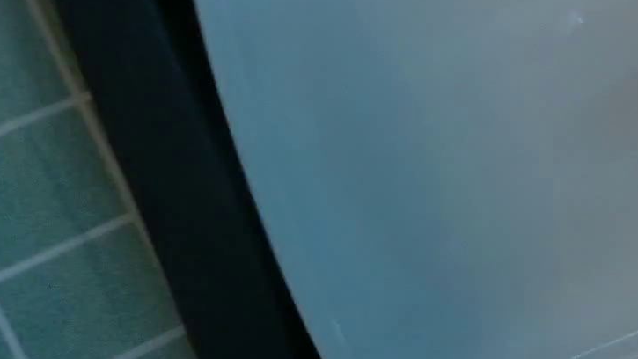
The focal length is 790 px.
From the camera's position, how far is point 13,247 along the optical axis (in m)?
0.249

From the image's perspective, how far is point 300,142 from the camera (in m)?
0.262

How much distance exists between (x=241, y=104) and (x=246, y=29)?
0.95 inches

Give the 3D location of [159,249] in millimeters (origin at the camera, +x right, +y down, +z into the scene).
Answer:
(-47, 21, 246)

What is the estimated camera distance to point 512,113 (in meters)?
0.284

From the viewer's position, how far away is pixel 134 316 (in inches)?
10.09

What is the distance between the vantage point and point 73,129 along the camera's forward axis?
255mm

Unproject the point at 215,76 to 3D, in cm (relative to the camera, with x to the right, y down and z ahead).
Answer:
(-3.2, -3.2, 25.5)

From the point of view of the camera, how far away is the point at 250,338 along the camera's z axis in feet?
0.824

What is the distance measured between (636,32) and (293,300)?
0.551 feet

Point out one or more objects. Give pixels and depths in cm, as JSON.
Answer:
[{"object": "plate", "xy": [509, 147], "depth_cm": 28.3}]

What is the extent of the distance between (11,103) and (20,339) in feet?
0.230

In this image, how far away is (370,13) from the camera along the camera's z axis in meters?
0.272

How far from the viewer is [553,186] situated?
28.7cm

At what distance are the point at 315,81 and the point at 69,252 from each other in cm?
9.3
